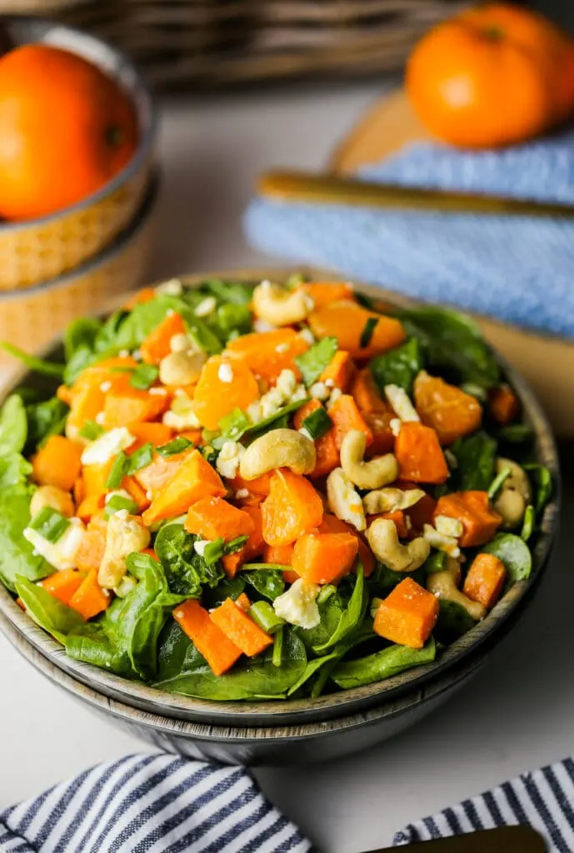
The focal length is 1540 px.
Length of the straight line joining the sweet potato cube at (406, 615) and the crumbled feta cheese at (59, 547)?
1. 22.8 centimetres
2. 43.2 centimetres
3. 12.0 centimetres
3
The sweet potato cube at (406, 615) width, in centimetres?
1.8 centimetres
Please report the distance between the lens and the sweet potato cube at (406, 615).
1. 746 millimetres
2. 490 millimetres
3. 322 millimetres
2
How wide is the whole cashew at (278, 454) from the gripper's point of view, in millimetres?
13 millimetres
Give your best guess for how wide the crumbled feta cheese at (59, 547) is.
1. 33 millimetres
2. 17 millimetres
2
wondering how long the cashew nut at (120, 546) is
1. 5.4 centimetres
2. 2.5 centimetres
2
